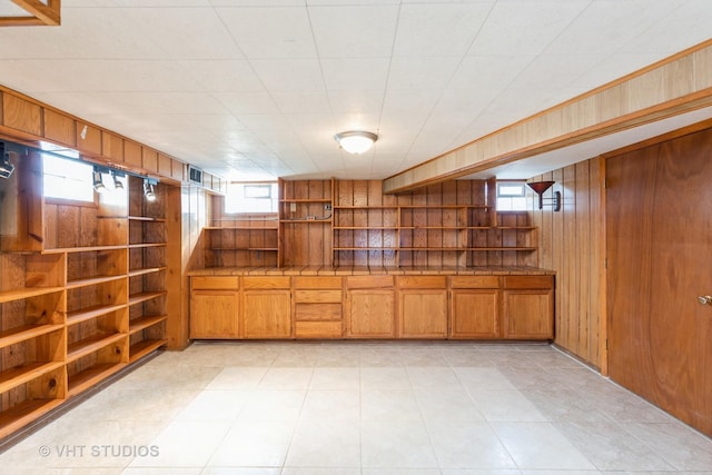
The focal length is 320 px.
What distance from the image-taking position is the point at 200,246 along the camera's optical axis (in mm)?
4398

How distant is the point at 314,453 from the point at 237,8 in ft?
7.85

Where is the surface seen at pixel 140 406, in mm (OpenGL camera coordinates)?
(-1756, -1379, -2633)

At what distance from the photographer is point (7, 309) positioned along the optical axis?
2338mm

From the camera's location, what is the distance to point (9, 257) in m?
2.33

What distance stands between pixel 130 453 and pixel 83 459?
0.85ft

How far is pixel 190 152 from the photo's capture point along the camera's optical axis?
3260 millimetres

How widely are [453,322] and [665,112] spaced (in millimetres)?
2988

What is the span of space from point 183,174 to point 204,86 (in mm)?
2187

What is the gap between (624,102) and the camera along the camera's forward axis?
1.70 metres

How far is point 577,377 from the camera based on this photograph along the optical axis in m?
3.12

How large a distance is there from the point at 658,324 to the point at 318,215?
3.82 m

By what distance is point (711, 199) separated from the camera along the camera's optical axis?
2182 mm

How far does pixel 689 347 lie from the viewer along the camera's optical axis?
2.32 m

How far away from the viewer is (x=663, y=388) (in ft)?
8.26

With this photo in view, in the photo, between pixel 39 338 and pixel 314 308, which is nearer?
pixel 39 338

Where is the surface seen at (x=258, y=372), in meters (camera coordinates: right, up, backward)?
(-0.99, -1.37, -3.29)

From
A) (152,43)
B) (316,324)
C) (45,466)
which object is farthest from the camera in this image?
(316,324)

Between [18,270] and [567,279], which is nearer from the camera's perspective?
[18,270]

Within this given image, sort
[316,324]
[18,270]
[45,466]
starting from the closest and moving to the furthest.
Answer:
[45,466] → [18,270] → [316,324]

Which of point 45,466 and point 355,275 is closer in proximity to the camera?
point 45,466

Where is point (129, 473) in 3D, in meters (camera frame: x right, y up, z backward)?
(-1.34, -1.40, -1.91)

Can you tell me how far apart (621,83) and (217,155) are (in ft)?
10.7
